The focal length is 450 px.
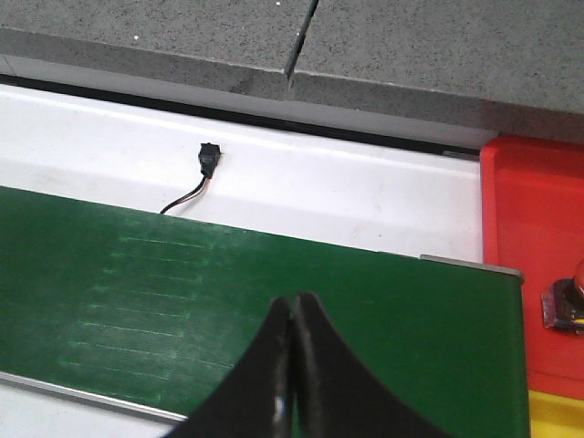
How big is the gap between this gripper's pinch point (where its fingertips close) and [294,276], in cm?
23.7

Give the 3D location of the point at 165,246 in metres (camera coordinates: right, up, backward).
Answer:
(-0.101, -0.031, -0.369)

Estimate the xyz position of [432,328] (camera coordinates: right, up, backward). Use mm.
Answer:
(104, -87, -328)

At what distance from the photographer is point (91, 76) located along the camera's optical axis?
541mm

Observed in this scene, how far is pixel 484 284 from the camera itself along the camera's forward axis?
0.34 metres

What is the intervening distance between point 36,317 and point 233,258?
15.1cm

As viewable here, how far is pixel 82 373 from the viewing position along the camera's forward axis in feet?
1.03

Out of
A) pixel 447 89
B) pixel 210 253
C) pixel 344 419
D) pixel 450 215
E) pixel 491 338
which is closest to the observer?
pixel 344 419

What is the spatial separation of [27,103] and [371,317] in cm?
49.7

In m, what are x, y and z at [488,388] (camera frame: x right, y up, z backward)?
(0.134, -0.121, -0.305)

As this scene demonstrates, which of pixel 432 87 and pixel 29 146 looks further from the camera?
pixel 29 146

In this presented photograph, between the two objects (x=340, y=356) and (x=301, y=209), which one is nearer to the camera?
(x=340, y=356)

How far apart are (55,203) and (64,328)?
116 millimetres

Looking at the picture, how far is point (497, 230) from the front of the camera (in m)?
0.42

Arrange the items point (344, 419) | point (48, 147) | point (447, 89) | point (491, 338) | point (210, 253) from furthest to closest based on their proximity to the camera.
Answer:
point (48, 147) > point (447, 89) > point (210, 253) > point (491, 338) > point (344, 419)

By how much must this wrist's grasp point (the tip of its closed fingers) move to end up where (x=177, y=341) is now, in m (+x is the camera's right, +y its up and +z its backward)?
(-0.084, -0.064, -0.210)

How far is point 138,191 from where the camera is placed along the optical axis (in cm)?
48.4

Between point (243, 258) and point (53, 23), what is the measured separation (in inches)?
13.97

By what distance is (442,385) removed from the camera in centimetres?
30.7

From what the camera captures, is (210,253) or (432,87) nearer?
(210,253)

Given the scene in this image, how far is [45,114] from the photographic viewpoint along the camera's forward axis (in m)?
0.55

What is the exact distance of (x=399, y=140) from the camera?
0.52m

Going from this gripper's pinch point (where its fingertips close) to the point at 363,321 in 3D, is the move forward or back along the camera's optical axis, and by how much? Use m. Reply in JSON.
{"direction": "forward", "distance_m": 0.215}

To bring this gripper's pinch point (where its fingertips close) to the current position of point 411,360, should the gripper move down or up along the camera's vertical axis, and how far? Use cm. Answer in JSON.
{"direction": "down", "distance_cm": 7.5}

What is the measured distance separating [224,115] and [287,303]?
46.5 centimetres

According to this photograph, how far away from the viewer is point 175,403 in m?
0.30

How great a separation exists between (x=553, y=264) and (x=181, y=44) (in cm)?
42.9
